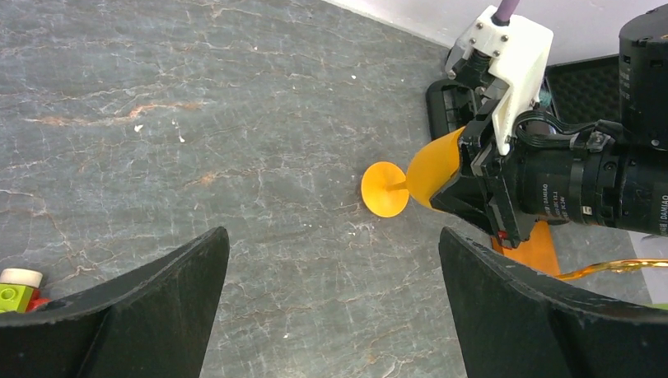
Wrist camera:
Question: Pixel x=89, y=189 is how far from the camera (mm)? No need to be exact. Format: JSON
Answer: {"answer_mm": 366}

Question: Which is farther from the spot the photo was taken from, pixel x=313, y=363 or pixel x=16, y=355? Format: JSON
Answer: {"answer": "pixel x=313, y=363"}

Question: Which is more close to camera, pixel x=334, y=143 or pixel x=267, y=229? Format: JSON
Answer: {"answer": "pixel x=267, y=229"}

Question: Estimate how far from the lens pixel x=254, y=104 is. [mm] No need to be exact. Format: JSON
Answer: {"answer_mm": 481}

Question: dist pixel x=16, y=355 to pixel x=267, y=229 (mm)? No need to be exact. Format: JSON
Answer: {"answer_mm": 375}

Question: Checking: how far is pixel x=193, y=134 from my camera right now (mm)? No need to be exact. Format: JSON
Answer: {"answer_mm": 432}

